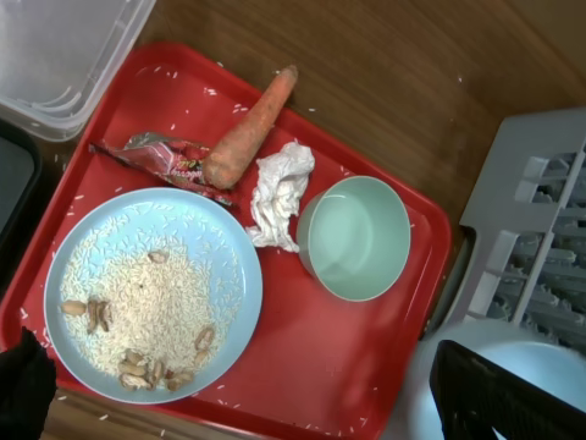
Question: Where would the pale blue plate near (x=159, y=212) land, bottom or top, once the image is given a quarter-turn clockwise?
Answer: Top

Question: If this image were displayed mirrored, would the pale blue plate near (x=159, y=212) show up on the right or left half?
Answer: Right

